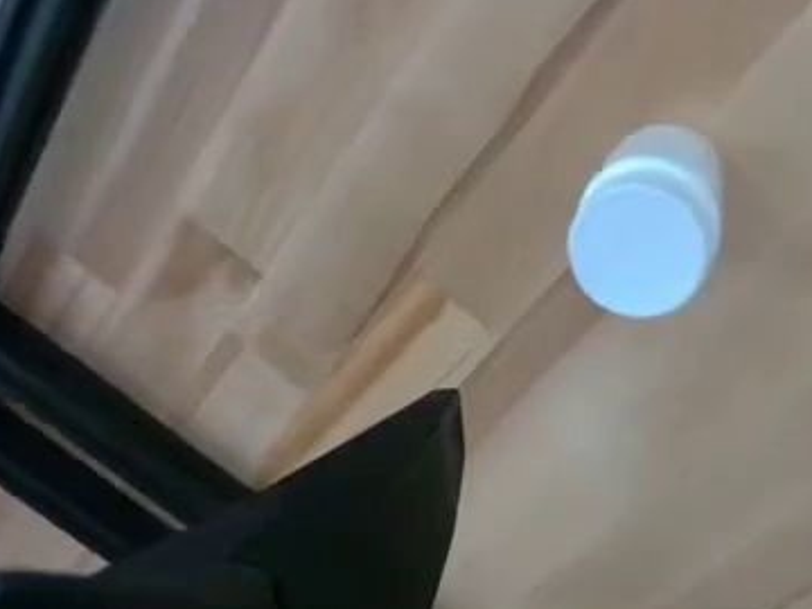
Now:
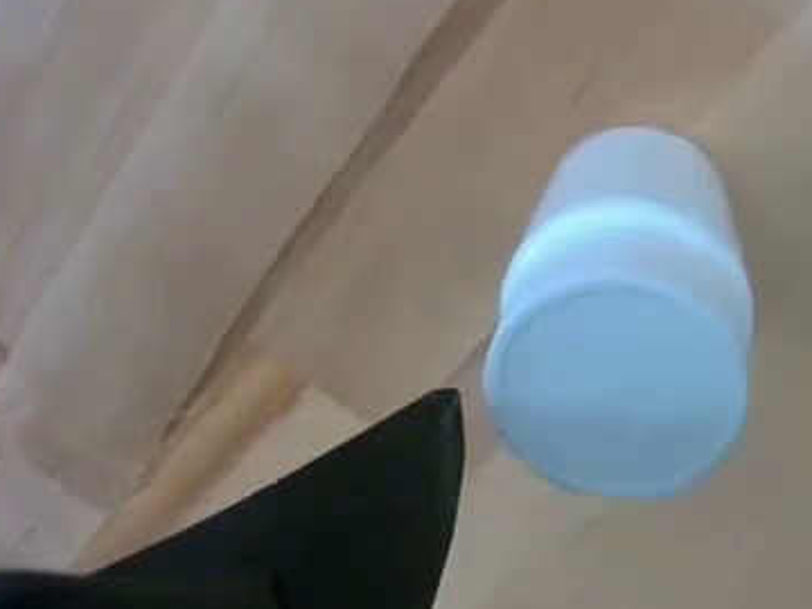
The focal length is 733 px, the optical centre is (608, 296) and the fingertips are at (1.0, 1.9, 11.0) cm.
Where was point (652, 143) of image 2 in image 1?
[676, 136]
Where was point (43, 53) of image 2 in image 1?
[306, 84]
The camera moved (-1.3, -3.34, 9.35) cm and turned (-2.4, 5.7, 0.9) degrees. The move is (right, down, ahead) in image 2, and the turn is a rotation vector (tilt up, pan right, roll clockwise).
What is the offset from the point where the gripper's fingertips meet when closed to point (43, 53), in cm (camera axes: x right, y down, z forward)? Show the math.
Match in image 1: (306, 84)
Lens distortion: small
Corrected for the turn = (306, 84) rotated by (2.4, -5.7, -0.9) degrees = (208, 45)
Shift in x = 208 - 43 = 165 px
Pixels from centre = 208 - 608 = -400 px
Depth = (focal length * move right - pixels from centre * move ahead) / shift = (733 * (-1.3) - (-400) * 9.35) / 165 = (-952.9 - (-3740)) / 165 = 2787.1 / 165 = 16.9 cm
Right of the camera ~ -13.2 cm
Down from the camera ~ -5.7 cm
Offset = (right, down, depth) - fingertips = (-13.2, -5.7, 16.9) - (1.0, 1.9, 11.0) = (-14.2, -7.6, 5.9) cm
Between the fingers? no
